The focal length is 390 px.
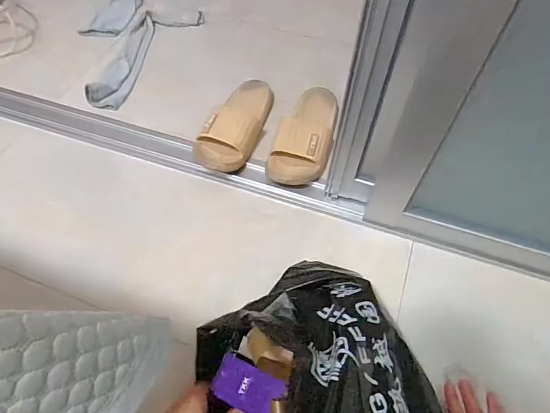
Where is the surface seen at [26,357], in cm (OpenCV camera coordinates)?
(-16.0, 9.7, 24.9)

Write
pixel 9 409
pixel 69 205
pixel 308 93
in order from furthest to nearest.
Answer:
pixel 308 93 > pixel 69 205 > pixel 9 409

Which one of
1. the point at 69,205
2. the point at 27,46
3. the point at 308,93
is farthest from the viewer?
the point at 27,46

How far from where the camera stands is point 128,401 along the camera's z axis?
331 millimetres

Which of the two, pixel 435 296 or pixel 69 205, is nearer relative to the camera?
pixel 435 296

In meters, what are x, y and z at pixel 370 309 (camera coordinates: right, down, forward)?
(0.121, 0.131, 0.492)

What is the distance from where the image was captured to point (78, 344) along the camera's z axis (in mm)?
286

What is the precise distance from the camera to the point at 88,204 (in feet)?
2.485

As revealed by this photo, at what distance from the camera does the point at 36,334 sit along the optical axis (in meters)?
0.255

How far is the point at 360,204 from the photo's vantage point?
0.694 metres

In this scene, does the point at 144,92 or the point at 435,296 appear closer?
the point at 435,296

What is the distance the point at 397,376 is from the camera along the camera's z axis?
0.460 m

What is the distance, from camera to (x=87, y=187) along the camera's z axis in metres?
0.779

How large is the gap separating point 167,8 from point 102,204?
618 millimetres

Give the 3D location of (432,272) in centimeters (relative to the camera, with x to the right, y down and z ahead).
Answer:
(27.5, 11.6, 67.6)

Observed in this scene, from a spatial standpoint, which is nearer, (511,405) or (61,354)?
(61,354)

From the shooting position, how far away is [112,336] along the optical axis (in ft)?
1.040

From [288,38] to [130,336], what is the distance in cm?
78.0

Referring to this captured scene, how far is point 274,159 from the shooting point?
0.736m

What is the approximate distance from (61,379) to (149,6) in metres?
1.064

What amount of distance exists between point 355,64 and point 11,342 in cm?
44.4

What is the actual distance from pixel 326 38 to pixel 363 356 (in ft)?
2.238

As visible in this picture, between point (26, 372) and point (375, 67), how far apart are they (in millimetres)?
461
